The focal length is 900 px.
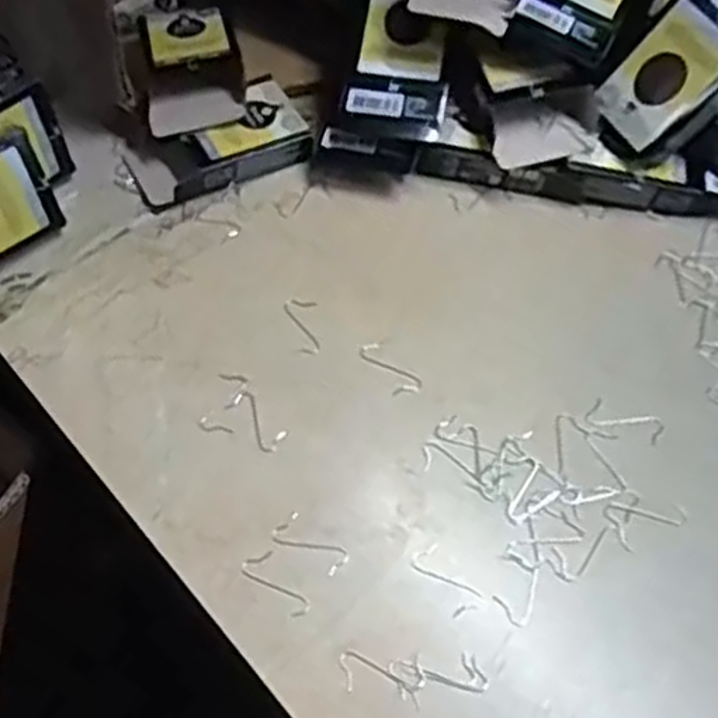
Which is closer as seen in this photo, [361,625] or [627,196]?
[361,625]

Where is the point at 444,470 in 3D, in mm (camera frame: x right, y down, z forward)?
(39, 54, 436)

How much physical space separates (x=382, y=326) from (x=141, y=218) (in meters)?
0.155

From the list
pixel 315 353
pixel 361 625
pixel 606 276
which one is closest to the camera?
pixel 361 625

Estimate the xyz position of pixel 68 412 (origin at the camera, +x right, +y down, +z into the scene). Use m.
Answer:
(-0.144, 0.026, 0.429)

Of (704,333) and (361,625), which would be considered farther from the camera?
(704,333)

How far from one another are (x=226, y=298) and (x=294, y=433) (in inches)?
3.60

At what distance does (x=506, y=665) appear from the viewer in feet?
1.249

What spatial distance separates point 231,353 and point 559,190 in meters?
0.210

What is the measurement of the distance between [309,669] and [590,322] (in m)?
0.238

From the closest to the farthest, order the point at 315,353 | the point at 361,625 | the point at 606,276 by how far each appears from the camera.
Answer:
1. the point at 361,625
2. the point at 315,353
3. the point at 606,276

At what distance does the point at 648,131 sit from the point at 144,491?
332mm

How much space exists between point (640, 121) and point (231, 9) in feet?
0.831

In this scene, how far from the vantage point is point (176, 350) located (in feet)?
1.522

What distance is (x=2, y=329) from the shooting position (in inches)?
18.15

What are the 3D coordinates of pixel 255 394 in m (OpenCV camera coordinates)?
(-0.053, 0.018, 0.449)

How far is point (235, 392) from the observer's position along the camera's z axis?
0.449m

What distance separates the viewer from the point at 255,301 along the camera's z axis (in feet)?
1.590

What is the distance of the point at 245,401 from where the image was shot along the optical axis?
447mm

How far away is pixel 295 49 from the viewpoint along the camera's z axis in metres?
0.597

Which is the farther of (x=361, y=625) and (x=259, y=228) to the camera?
(x=259, y=228)

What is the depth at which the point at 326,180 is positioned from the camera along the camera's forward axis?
0.544 metres

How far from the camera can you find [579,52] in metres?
0.540
